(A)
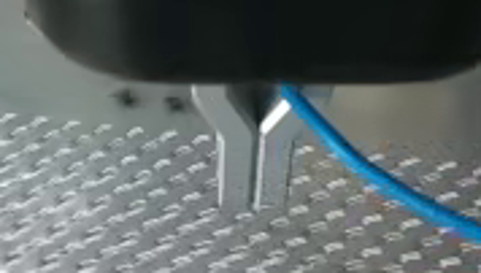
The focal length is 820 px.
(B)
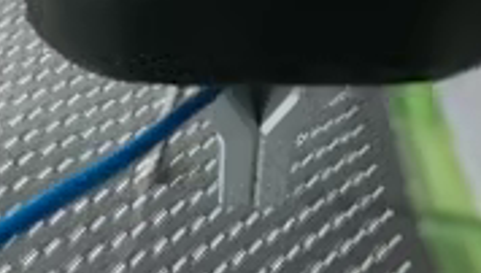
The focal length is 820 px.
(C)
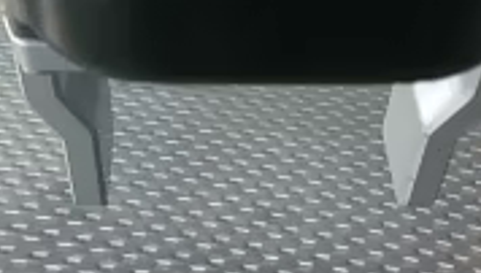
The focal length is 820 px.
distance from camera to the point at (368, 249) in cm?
Roughly 49.4 centimetres.
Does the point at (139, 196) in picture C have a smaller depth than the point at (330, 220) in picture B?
No.
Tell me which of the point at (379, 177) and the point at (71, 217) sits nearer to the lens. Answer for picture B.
The point at (71, 217).
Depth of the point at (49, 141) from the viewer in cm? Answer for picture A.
Roughly 48.4 centimetres.
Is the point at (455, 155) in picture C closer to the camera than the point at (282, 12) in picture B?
No.
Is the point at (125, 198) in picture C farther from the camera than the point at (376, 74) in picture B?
Yes.
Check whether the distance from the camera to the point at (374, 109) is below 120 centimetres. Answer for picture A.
Yes.
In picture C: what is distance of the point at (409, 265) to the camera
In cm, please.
Roughly 48.8 centimetres.
